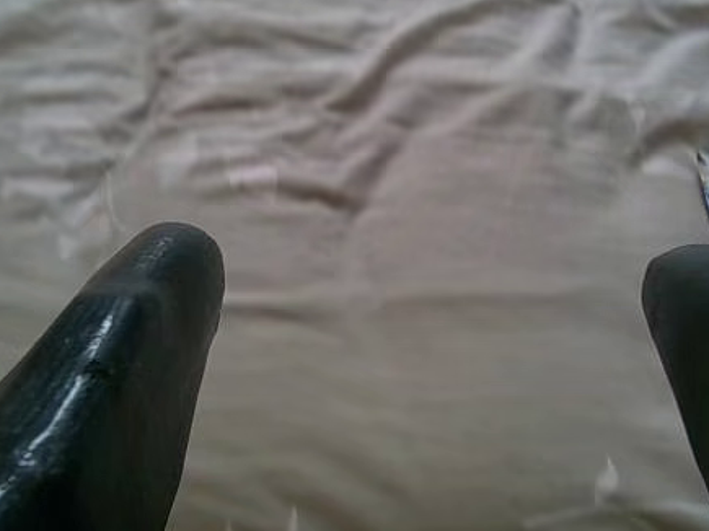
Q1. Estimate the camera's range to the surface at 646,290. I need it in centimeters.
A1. 10.3 cm, roughly.

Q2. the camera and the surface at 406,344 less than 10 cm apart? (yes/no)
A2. No.

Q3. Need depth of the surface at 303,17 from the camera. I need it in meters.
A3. About 0.435 m from the camera.

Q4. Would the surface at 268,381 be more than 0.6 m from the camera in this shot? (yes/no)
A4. No.

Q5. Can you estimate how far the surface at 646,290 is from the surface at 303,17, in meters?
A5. My estimate is 0.382 m.

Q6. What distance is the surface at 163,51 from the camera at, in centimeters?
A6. Maybe 41.0 cm.

